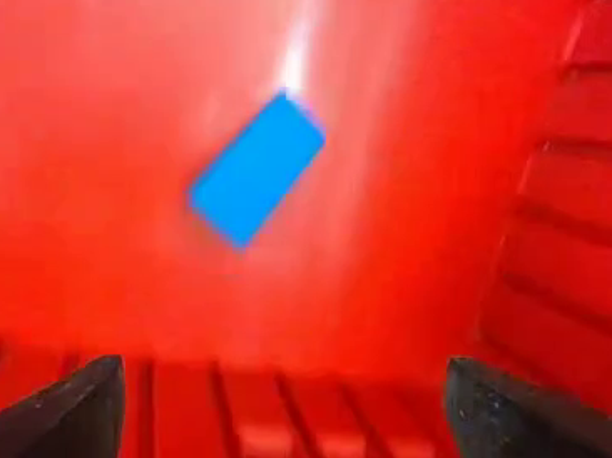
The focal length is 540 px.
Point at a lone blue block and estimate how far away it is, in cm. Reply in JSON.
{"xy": [258, 169], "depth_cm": 22.7}
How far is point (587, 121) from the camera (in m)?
0.228
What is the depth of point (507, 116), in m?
0.243
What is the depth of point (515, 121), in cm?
24.5
